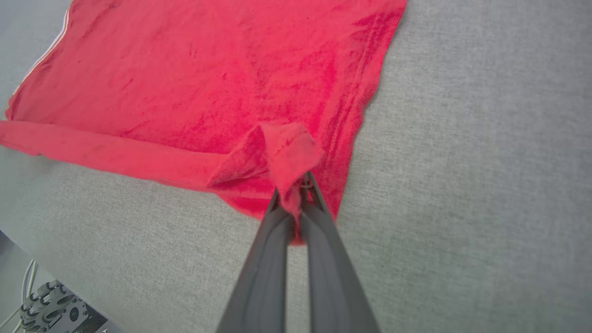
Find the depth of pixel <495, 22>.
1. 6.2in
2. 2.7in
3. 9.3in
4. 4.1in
1
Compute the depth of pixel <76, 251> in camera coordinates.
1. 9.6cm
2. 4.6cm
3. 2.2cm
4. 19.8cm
4
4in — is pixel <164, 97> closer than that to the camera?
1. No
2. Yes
1
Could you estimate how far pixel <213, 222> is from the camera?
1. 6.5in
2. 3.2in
1
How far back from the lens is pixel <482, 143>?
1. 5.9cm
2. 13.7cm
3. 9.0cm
2
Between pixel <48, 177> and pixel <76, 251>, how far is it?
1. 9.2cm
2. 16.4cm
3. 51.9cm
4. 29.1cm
1
